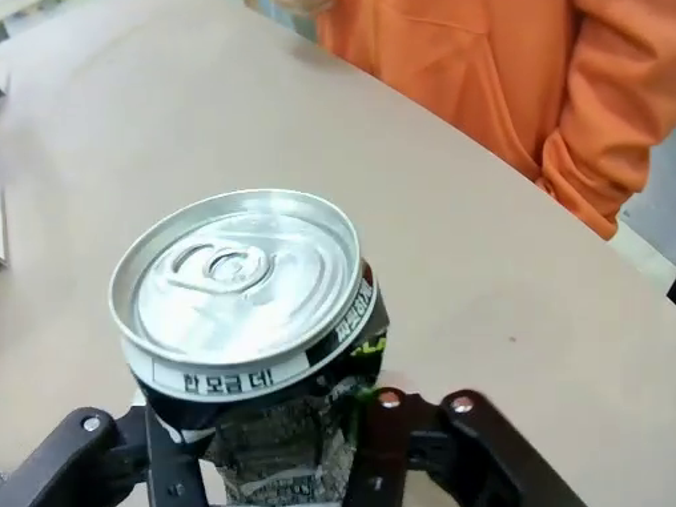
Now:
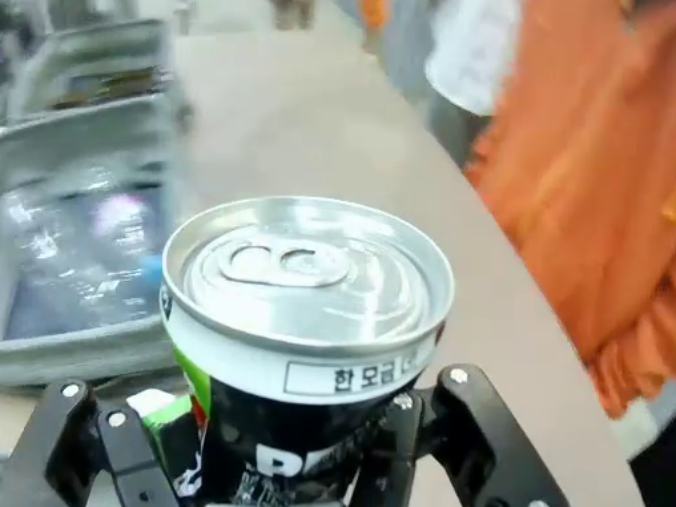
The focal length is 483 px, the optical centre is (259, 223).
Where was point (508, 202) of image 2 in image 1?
[347, 27]
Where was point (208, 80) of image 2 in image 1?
[23, 60]
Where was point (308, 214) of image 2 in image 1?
moved
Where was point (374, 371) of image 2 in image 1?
moved
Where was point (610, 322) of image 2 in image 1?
[531, 105]
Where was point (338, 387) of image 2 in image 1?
moved
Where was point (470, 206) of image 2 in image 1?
[302, 50]
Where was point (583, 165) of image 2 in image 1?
out of view
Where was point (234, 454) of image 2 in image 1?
on the gripper
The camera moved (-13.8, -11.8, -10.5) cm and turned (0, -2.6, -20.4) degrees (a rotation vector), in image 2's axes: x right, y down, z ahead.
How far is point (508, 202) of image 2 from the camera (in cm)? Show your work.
In image 1: (347, 27)
Lens distortion: too large to triangulate
Depth ≈ 53.1 cm
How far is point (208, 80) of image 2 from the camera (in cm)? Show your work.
In image 1: (23, 60)
Lens distortion: too large to triangulate
Depth ≈ 76.7 cm
